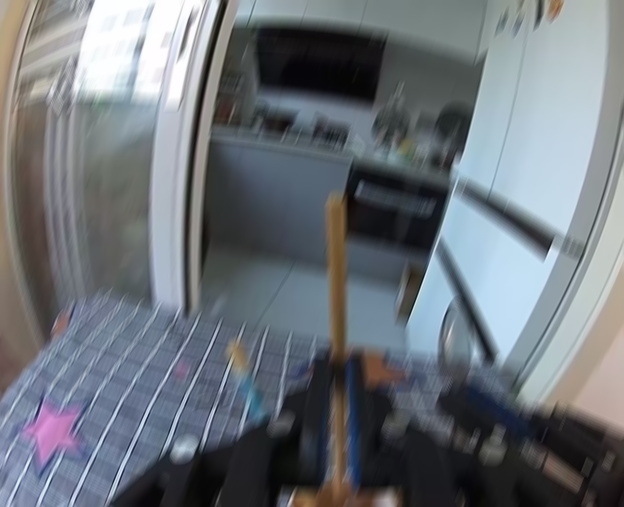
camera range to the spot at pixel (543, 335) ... 46.7 cm
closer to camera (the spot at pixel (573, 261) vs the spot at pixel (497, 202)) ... the spot at pixel (573, 261)
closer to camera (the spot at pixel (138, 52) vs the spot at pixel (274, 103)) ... the spot at pixel (138, 52)
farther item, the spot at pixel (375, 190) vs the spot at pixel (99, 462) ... the spot at pixel (375, 190)
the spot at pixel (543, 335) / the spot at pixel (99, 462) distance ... 72.7 cm
